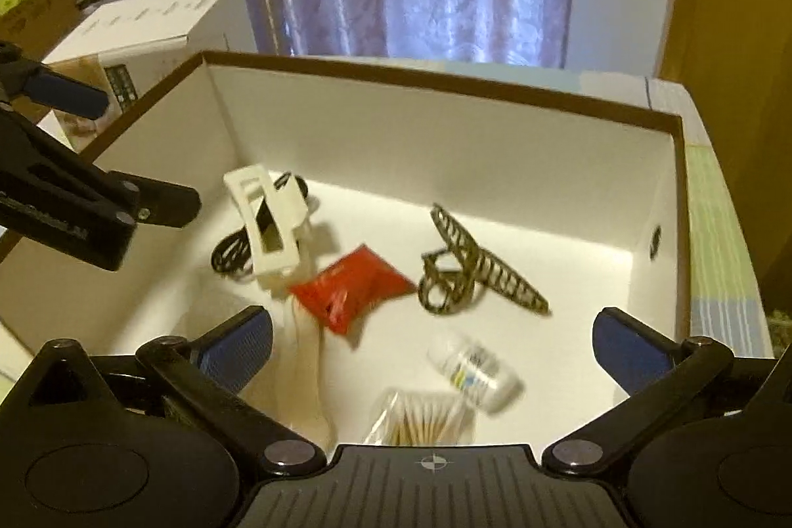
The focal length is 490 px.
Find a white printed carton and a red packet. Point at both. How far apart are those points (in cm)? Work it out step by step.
White printed carton: pixel (159, 22), depth ~ 35.5 cm
Red packet: pixel (352, 287), depth ~ 29.3 cm
Offset across the image ~ 27.4 cm
Depth offset = 35.5 - 29.3 = 6.2 cm
Distance = sqrt(offset across the image**2 + depth offset**2) = sqrt(27.4**2 + 6.2**2) = 28.1 cm
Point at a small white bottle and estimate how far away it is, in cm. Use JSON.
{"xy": [477, 373], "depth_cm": 24.4}
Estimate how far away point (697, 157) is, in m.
0.399
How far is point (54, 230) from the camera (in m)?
0.123
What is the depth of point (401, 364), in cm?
27.6
